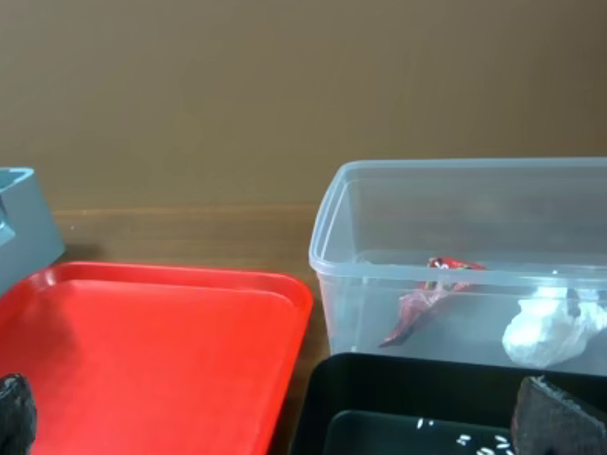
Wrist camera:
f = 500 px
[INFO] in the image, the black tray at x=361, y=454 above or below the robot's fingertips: below
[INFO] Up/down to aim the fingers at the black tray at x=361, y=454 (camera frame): down
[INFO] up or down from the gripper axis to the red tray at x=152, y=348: down
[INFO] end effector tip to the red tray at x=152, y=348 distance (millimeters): 330
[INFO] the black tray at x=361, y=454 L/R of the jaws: right
